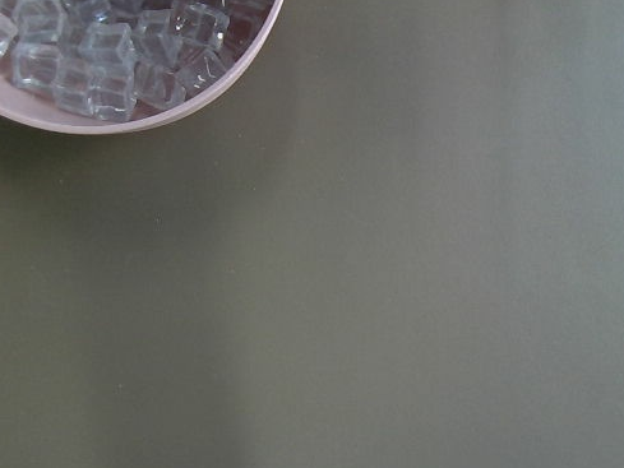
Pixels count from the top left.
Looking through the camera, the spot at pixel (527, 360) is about 378mm away.
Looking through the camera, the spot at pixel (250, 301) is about 379mm away.
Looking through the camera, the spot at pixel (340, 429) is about 378mm away.
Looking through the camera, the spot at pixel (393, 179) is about 380mm away.
